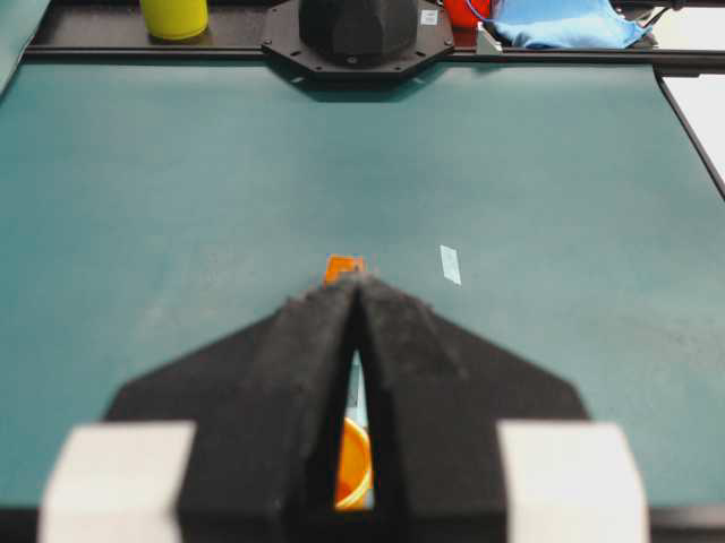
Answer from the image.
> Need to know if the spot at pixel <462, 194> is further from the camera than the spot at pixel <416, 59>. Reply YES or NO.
NO
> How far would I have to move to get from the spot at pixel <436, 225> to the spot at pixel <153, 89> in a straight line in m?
0.354 m
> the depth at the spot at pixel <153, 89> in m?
0.753 m
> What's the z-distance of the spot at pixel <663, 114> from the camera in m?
0.737 m
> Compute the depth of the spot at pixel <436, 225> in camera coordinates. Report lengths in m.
0.593 m
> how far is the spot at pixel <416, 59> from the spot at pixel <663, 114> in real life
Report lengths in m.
0.262 m
